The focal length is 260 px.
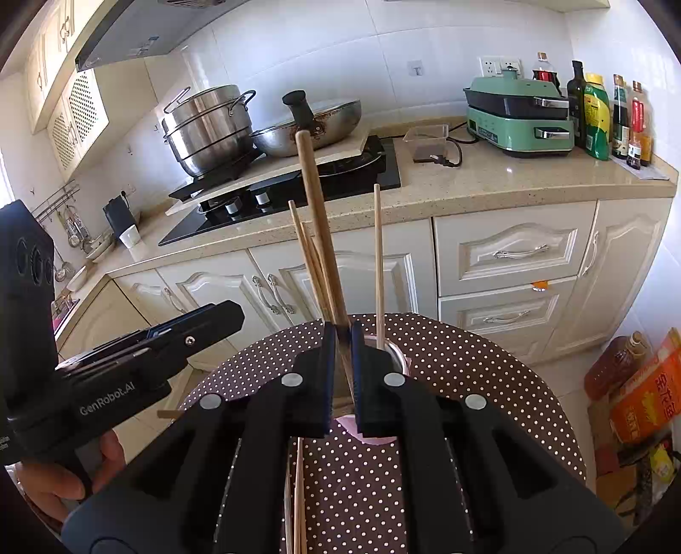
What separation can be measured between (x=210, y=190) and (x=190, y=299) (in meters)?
0.358

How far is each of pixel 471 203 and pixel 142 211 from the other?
1.729 metres

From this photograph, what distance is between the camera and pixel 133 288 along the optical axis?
80.2cm

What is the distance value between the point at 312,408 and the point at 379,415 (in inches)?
0.75

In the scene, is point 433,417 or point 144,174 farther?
point 144,174

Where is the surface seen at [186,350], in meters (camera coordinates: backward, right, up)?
(-0.097, -0.069, -0.038)

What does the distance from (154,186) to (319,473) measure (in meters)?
1.542

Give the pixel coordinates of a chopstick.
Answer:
(317, 230)

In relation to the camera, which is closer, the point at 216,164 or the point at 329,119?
the point at 329,119

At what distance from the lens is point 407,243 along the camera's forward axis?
0.496 metres

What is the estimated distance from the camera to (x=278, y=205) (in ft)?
1.915

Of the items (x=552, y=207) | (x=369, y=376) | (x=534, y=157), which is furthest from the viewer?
(x=534, y=157)

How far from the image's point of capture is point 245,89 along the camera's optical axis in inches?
32.15

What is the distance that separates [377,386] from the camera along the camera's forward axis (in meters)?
0.076

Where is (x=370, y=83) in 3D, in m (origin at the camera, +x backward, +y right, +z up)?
(-0.762, 0.101, 0.631)

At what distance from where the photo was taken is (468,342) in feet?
0.969

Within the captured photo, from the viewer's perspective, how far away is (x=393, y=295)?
59.5cm

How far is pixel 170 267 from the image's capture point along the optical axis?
664mm
